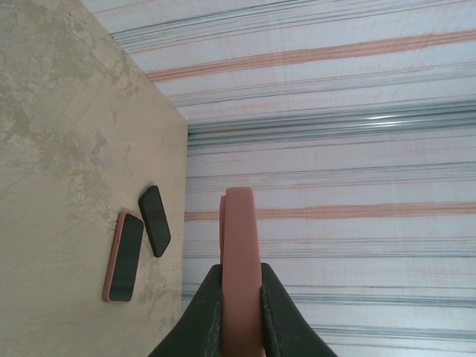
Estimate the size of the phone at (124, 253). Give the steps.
Real size ~ 14.8 cm
Endpoints: (116, 301), (132, 214)
Apparent size = sqrt((132 - 116)**2 + (301 - 214)**2) = 88 px
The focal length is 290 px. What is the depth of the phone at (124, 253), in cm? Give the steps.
Depth = focal length * real size / apparent size = 290 * 14.8 / 88 = 48.8 cm
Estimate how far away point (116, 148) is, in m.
0.512
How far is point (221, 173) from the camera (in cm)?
88.3
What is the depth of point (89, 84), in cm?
45.0
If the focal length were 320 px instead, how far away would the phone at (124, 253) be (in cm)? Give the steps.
Depth = focal length * real size / apparent size = 320 * 14.8 / 88 = 53.8 cm
